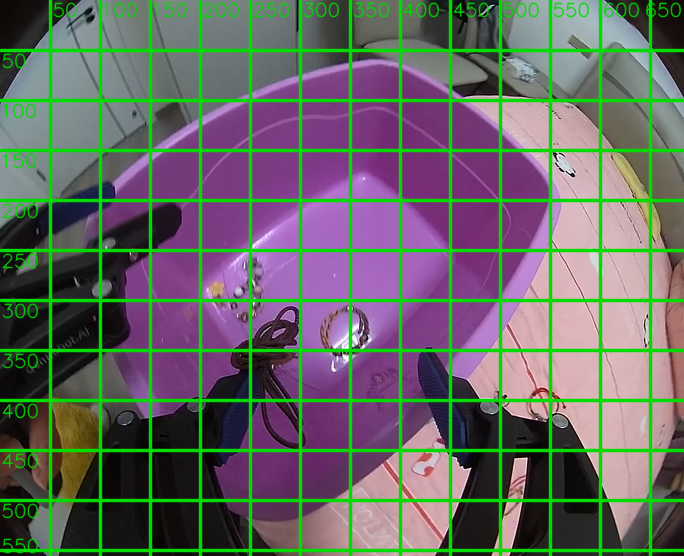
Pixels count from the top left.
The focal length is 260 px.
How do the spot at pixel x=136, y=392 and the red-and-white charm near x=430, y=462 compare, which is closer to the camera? The spot at pixel x=136, y=392.
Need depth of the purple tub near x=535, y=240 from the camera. 15.0 cm.
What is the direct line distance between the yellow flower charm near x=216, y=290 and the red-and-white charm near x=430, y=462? 34.0 cm.
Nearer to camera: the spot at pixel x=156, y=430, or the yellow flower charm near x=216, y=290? The spot at pixel x=156, y=430.
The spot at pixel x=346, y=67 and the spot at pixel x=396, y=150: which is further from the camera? The spot at pixel x=396, y=150.
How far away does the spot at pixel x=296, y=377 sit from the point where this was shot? 28.2 cm.
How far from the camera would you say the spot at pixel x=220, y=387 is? 8.4 cm.
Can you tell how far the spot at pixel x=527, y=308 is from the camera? 33.3 cm.
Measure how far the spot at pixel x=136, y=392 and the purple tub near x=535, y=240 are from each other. 26.5 cm.
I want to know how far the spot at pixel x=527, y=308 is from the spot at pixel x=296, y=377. 34.8 cm.
